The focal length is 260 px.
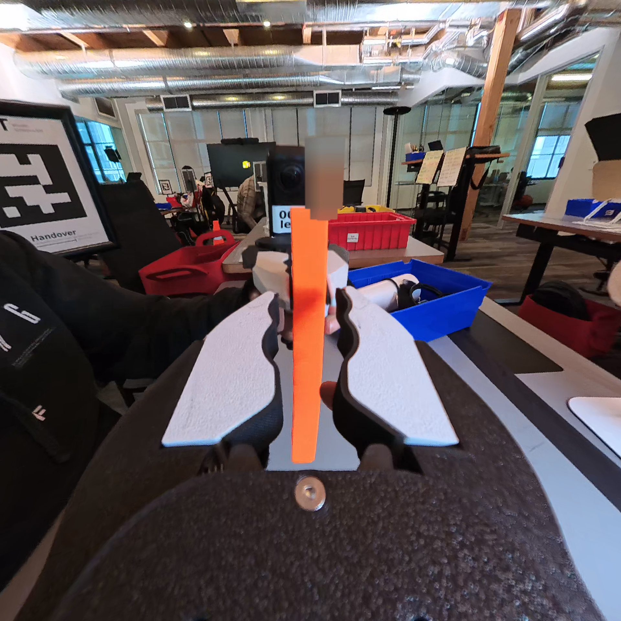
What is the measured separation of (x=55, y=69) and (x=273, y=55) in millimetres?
3310

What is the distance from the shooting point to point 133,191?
1104 millimetres

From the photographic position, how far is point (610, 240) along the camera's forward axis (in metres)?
1.413

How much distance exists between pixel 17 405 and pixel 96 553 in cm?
35.7

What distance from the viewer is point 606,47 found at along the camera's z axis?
3.247m

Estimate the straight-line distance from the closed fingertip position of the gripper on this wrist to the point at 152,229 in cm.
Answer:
123.4

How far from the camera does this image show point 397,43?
425.4cm

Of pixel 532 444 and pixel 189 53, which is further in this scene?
pixel 189 53

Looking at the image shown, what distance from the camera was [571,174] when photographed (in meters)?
3.802

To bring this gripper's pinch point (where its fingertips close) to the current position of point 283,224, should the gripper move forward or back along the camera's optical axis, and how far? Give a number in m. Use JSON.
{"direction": "forward", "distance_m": 0.133}

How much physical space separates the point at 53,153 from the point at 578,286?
3721 mm

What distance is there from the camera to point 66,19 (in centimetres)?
272.0

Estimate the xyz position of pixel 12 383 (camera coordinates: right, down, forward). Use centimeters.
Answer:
(-31.9, 7.8, 27.9)

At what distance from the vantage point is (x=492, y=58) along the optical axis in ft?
11.042

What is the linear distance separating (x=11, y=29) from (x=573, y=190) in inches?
288.93

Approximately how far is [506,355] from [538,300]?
63.27 inches

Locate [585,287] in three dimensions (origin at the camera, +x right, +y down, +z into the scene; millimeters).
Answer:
(2636, -218, 2496)

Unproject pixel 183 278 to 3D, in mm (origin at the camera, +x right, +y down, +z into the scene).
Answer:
(-423, -105, 870)

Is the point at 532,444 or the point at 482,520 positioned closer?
the point at 482,520

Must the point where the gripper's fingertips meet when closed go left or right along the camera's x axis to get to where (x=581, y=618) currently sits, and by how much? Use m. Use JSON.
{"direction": "right", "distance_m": 0.041}

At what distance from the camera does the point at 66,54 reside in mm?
3856

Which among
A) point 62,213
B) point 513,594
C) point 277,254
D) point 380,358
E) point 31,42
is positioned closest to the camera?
point 513,594

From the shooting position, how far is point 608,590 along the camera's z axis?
0.206 m

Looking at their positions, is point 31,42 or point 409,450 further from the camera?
point 31,42

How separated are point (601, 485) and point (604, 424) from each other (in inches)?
4.04

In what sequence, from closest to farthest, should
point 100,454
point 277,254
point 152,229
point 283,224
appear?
point 100,454 → point 277,254 → point 283,224 → point 152,229

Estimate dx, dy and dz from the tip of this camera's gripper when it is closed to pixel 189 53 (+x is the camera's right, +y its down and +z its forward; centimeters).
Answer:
(-189.7, -402.7, 394.8)
